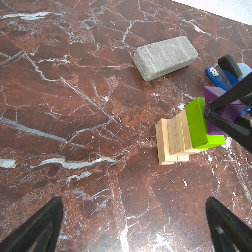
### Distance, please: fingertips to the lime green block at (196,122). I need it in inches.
I estimate 5.5in.

